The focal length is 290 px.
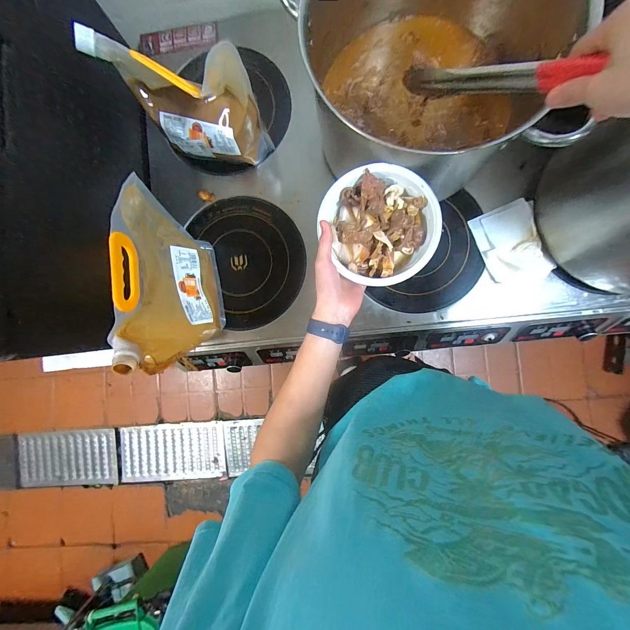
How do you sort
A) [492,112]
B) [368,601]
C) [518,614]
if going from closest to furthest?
[518,614] < [368,601] < [492,112]

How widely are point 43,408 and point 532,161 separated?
219.9 cm

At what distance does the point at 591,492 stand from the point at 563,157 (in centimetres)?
53.2

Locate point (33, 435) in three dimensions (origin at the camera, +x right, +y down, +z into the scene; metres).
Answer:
(-1.473, 0.629, 1.514)

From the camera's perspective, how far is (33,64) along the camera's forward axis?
0.411 metres

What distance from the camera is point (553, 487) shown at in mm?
217

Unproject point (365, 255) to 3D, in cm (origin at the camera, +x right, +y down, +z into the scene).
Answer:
(7.4, -8.8, 42.4)

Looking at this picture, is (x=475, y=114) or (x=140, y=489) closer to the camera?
(x=475, y=114)

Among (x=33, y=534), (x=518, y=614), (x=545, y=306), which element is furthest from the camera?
(x=33, y=534)

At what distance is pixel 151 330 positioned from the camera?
0.432 meters

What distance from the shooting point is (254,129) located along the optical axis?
0.534 meters

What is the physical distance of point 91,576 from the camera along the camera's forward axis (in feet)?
4.458

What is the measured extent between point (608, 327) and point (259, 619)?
0.747m

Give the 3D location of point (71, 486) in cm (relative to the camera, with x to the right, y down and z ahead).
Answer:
(-125.9, 88.6, 149.8)

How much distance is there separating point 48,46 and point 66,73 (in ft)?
0.110

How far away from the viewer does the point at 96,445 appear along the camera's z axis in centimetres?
151.6

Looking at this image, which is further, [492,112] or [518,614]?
[492,112]

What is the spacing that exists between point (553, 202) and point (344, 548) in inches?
24.80

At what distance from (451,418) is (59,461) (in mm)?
2010

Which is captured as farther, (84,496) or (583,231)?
(84,496)

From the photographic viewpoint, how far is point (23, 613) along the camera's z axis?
1.323 metres

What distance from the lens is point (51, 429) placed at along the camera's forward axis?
58.67 inches

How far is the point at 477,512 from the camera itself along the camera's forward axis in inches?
8.39
